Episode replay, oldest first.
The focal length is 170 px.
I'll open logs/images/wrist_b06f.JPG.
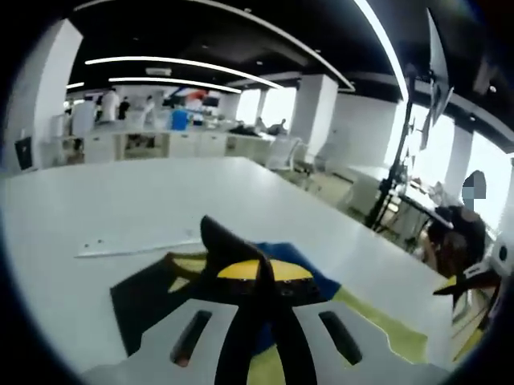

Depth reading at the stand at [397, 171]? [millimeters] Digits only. 564
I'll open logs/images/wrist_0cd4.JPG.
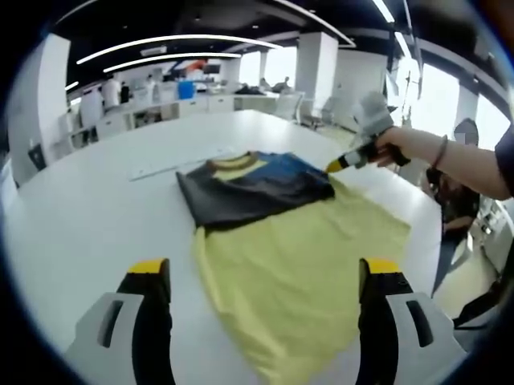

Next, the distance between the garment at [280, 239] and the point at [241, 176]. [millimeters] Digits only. 177
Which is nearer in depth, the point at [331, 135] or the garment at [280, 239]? garment at [280, 239]
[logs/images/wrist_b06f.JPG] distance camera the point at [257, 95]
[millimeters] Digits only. 5580
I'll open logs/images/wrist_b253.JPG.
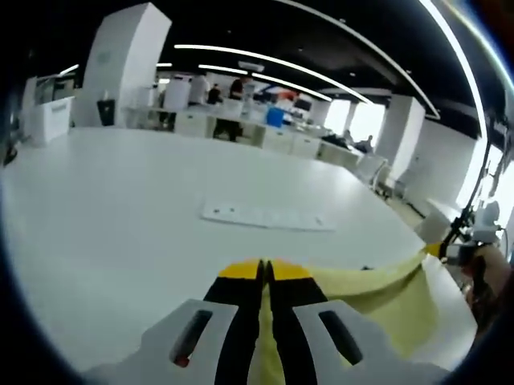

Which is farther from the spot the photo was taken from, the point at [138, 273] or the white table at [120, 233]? white table at [120, 233]
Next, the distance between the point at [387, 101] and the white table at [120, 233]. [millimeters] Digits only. 5861
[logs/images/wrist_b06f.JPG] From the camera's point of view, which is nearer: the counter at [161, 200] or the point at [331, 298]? point at [331, 298]
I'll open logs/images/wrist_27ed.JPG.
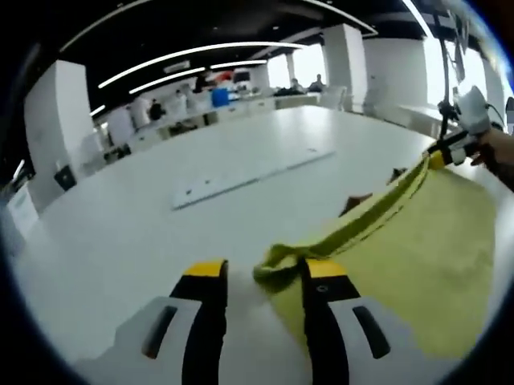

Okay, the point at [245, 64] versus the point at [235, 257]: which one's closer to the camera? point at [235, 257]
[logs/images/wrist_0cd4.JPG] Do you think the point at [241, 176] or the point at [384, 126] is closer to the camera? point at [384, 126]
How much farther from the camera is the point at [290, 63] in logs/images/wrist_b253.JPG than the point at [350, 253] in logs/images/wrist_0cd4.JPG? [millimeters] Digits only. 3738
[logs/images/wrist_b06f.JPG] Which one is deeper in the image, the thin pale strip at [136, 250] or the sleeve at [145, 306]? thin pale strip
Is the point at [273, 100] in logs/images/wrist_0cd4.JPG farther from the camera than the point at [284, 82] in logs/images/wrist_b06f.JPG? no
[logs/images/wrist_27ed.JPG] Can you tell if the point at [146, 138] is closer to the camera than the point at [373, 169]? no
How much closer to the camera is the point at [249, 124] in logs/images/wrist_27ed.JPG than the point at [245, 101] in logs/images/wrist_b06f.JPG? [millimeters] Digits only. 5234
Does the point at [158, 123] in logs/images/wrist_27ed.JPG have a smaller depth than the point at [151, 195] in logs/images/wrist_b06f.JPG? no
